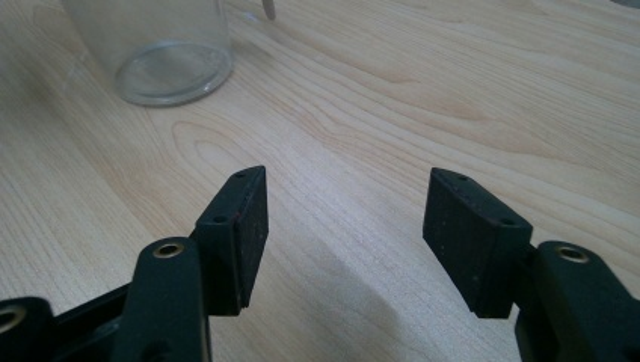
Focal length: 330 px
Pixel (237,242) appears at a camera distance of 7.2 centimeters.
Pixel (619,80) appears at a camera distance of 21.5 centimeters.
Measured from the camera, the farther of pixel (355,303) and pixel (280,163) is pixel (280,163).
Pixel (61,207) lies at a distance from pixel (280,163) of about 10.2 centimeters.
